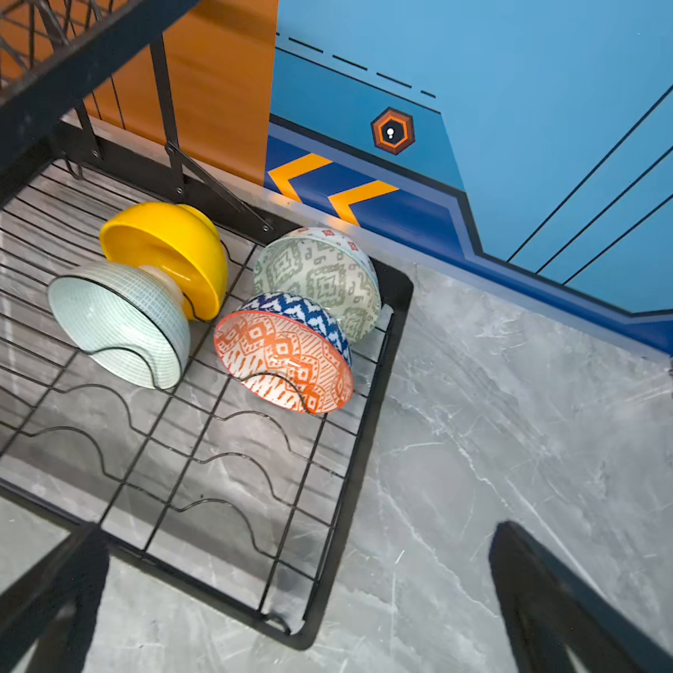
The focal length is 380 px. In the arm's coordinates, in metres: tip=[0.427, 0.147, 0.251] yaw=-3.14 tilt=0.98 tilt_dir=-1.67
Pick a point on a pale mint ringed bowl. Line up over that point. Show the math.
Pale mint ringed bowl: pixel (117, 312)
Going straight down, the gripper lands at: (257, 548)
Gap right in the image ≈ -0.132 m
Gap up in the image ≈ 0.170 m
Image right, in the arm's axes = (cos(yaw), sin(yaw)) = (cos(-3.14), sin(-3.14)) = (-1.000, -0.002)
Image up, in the arm's axes = (-sin(yaw), cos(yaw)) = (0.002, -1.000)
Move = gap right × image right + gap up × image up = -0.132 × (-1.000, -0.002) + 0.170 × (0.002, -1.000) = (0.132, -0.170) m
New position = tip + move = (0.427, 0.147) + (0.132, -0.170) = (0.559, -0.023) m
Distance to move = √(0.132² + (-0.170)²) = 0.215 m
Lined up to begin with (within 0.02 m)? 0.215 ≥ 0.02, so no
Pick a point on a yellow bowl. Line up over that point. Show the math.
Yellow bowl: pixel (166, 236)
Going straight down, the gripper lands at: (257, 548)
Gap right in the image ≈ -0.082 m
Gap up in the image ≈ 0.188 m
Image right, in the arm's axes = (cos(yaw), sin(yaw)) = (cos(-3.14), sin(-3.14)) = (-1.000, -0.002)
Image up, in the arm's axes = (-sin(yaw), cos(yaw)) = (0.002, -1.000)
Move = gap right × image right + gap up × image up = -0.082 × (-1.000, -0.002) + 0.188 × (0.002, -1.000) = (0.082, -0.188) m
New position = tip + move = (0.427, 0.147) + (0.082, -0.188) = (0.509, -0.041) m
Distance to move = √(0.082² + (-0.188)²) = 0.205 m
Lined up to begin with (within 0.02 m)? 0.205 ≥ 0.02, so no
